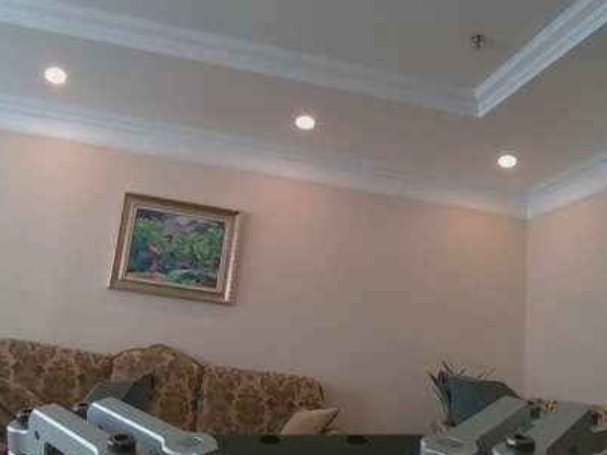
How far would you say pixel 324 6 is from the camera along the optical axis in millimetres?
2821

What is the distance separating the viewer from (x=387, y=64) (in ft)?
10.732

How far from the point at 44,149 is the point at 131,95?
71.9 cm

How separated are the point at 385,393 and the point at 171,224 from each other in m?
1.815

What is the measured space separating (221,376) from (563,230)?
2529 mm

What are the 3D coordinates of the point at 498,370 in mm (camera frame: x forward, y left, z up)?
(4090, -1320, -978)

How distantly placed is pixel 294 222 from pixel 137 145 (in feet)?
3.863

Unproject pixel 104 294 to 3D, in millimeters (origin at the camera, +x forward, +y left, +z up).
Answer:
(3668, 1258, -423)

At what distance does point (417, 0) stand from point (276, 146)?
1648mm

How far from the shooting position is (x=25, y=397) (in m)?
2.716

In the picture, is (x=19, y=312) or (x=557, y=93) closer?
(x=557, y=93)

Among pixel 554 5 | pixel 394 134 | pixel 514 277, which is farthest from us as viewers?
pixel 514 277

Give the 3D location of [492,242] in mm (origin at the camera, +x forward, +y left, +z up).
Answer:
(4465, -1383, -116)

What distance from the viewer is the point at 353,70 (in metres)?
3.320

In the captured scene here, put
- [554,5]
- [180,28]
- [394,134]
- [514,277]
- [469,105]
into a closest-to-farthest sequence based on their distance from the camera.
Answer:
[554,5], [180,28], [469,105], [394,134], [514,277]

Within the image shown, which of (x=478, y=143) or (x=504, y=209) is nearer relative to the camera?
(x=478, y=143)

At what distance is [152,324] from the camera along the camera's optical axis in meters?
3.703

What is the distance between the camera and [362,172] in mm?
4306

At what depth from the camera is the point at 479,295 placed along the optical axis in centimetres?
432.8

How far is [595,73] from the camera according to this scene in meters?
2.967

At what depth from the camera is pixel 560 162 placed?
4039 millimetres

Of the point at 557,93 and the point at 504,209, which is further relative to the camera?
the point at 504,209

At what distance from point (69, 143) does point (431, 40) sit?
234.6 cm
